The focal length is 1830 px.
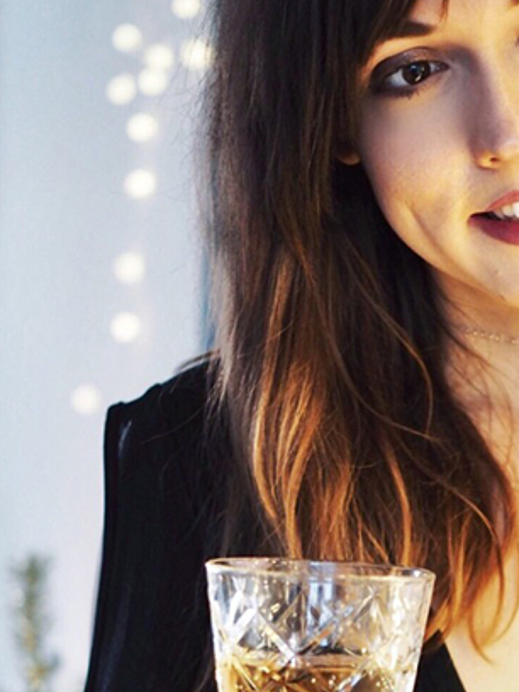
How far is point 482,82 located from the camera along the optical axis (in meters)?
1.10

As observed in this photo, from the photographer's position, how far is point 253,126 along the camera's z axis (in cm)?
126

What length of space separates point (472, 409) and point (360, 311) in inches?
4.1

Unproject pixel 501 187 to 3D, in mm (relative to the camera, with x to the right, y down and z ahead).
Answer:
(144, -94, 1088)

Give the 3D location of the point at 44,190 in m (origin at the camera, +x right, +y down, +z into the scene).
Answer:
(-0.41, -0.30, 3.59)

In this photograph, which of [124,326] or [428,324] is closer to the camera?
[428,324]

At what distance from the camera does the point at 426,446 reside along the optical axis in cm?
126

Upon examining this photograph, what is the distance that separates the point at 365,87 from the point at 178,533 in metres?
0.35

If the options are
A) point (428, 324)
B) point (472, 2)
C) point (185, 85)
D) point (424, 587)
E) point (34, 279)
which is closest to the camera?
point (424, 587)

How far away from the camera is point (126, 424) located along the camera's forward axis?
1.35 m

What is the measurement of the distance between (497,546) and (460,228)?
23cm

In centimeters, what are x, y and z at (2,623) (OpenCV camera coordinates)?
(-53, 57, 376)

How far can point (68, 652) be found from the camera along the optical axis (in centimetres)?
316

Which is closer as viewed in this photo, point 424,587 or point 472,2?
point 424,587

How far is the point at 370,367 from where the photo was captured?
4.21 feet

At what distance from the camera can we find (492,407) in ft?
4.19

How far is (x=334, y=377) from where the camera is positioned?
1.27 metres

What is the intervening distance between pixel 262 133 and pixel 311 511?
0.26 metres

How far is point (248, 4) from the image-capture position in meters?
1.24

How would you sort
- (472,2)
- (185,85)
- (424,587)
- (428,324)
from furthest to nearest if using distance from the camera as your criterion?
(185,85) → (428,324) → (472,2) → (424,587)

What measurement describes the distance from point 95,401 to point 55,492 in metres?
0.29

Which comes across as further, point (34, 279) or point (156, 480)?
point (34, 279)

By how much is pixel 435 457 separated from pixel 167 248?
1553mm
